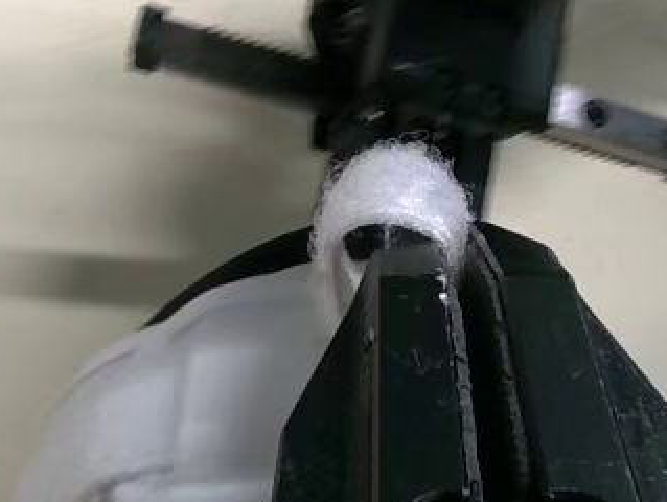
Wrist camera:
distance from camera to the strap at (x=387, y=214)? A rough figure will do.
I'd say 9 cm.
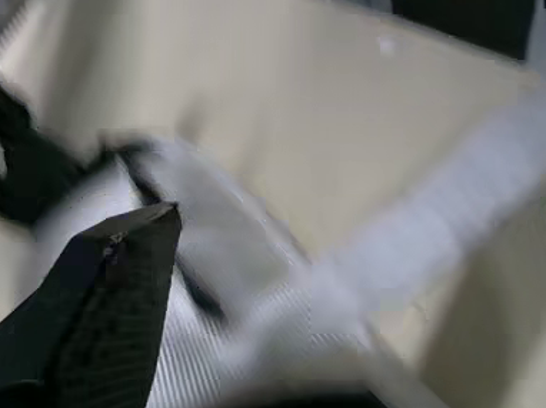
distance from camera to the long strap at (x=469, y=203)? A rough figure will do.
I'd say 14 cm.
